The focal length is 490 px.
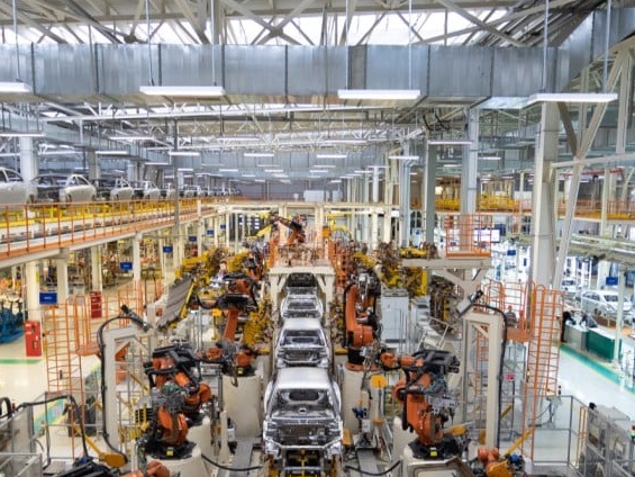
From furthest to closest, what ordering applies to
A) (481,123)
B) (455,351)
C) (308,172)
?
(308,172), (481,123), (455,351)

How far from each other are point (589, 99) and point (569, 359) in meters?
11.8

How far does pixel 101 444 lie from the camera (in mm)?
9361

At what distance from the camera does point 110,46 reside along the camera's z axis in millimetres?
8823

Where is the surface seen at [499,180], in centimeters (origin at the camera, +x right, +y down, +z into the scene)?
(1306, -415, 3540)

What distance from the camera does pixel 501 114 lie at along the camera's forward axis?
21156 mm

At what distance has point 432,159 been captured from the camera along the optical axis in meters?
19.7

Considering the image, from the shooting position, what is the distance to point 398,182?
2713 centimetres

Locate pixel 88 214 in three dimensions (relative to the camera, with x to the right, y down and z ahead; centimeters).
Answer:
(-860, -91, 1843)

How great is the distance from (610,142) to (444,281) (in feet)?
26.7

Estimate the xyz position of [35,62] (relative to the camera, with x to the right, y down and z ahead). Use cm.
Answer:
(-508, -317, 885)

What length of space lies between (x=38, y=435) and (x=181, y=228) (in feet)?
68.5

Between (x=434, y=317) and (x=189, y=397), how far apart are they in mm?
10606

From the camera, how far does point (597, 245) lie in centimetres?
1640

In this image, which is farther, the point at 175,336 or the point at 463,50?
the point at 175,336

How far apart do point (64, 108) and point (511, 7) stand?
1402cm

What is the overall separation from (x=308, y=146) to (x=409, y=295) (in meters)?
16.8

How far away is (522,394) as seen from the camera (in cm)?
994

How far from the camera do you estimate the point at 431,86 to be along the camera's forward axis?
8.95 m

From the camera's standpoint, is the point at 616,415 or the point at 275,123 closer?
the point at 616,415

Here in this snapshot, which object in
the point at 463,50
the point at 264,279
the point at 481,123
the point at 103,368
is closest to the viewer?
the point at 103,368

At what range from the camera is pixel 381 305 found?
16.0m

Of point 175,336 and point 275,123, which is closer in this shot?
point 175,336
